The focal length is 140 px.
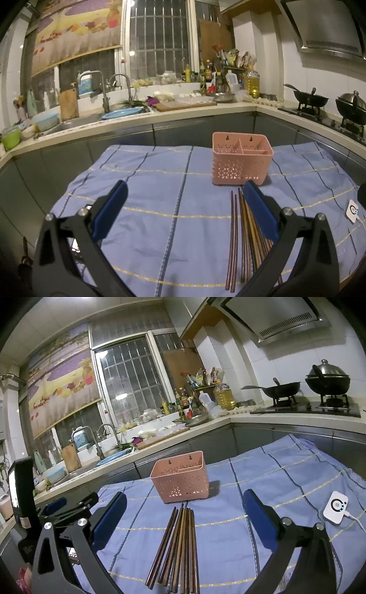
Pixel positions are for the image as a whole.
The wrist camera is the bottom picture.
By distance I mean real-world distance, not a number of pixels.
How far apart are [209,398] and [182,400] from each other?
326mm

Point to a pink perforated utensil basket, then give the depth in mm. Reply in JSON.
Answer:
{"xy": [181, 477], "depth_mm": 391}

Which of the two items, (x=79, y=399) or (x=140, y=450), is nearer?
(x=140, y=450)

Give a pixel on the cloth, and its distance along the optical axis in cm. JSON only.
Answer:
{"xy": [274, 479], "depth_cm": 35.5}

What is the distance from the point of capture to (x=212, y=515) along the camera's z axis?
1.086 ft

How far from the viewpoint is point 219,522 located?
0.995 ft

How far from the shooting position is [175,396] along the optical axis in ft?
4.760

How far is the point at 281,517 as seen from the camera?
233 millimetres

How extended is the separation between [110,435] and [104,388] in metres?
0.536

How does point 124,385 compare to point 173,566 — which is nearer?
point 173,566

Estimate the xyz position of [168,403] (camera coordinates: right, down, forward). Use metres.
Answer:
(-0.158, -0.518, 1.409)

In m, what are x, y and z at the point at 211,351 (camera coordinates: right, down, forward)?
(0.284, -1.063, 1.158)

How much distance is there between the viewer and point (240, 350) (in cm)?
101.6

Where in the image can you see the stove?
(304, 406)

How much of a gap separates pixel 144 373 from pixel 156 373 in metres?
0.146

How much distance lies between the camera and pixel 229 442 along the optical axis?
1038 mm

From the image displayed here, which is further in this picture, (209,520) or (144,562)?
(209,520)

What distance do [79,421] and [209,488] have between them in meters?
1.492

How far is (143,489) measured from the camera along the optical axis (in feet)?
1.867

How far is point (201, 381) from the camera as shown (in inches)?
49.03
